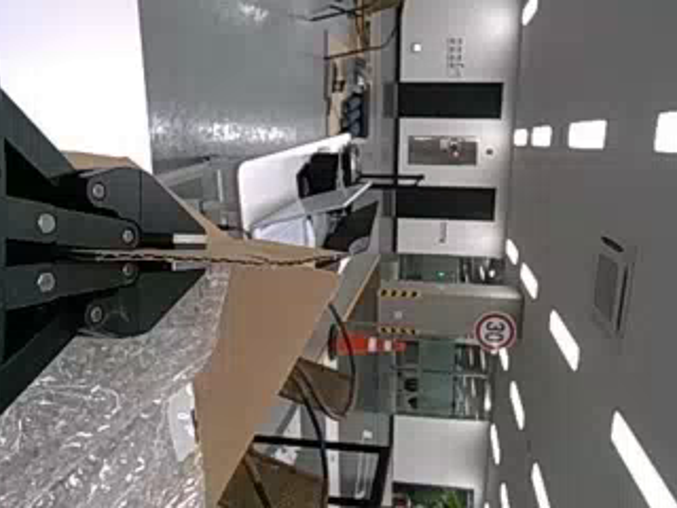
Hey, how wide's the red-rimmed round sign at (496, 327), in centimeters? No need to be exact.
About 43 centimeters.

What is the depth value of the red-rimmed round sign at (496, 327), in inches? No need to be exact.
About 206 inches from the camera.

